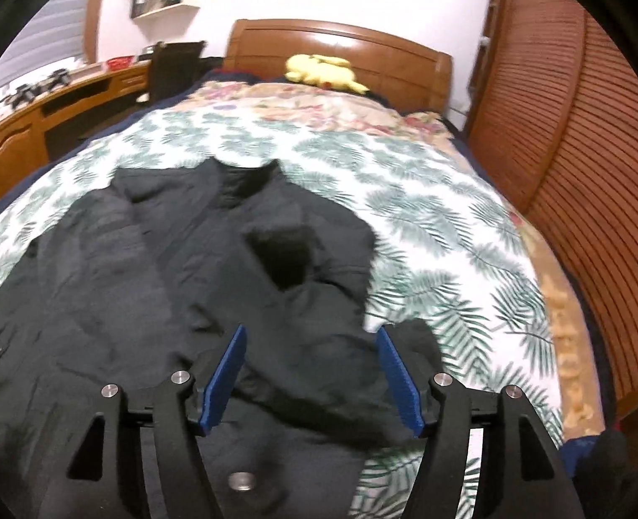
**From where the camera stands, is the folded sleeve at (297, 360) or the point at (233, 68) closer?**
The folded sleeve at (297, 360).

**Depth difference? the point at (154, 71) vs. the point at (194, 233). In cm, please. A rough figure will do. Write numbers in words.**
Forty-six centimetres.

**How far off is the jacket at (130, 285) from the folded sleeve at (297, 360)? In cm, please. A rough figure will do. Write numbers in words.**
Twenty-two centimetres.

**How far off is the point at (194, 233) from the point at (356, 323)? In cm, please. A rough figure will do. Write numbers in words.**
Twenty-four centimetres.

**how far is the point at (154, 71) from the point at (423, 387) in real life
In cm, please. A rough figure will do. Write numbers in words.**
One hundred forty-three centimetres.

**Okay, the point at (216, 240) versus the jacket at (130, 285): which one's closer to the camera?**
The jacket at (130, 285).

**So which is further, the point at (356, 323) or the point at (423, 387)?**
The point at (356, 323).

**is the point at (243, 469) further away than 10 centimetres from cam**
Yes.

